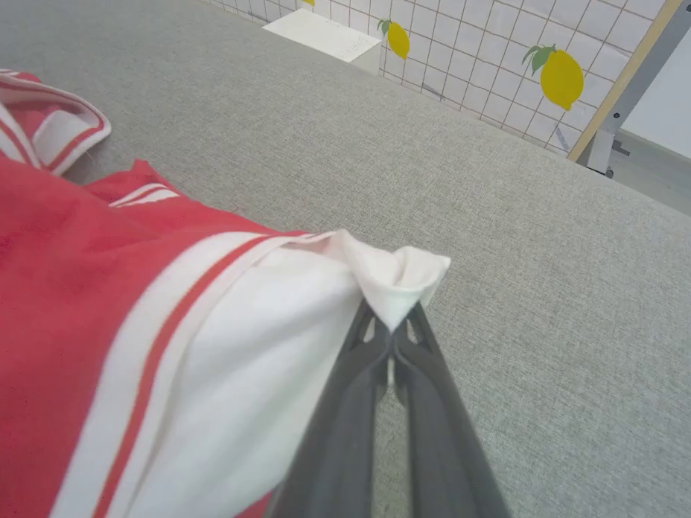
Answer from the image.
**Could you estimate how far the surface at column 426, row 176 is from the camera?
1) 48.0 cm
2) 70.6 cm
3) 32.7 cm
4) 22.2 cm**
4) 22.2 cm

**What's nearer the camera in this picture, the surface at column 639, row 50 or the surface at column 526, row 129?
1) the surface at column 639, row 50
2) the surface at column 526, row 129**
1) the surface at column 639, row 50

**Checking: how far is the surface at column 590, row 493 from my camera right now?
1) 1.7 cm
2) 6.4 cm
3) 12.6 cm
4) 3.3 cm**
3) 12.6 cm

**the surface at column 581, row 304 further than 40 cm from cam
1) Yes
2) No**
2) No

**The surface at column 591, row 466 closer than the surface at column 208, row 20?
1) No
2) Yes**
2) Yes

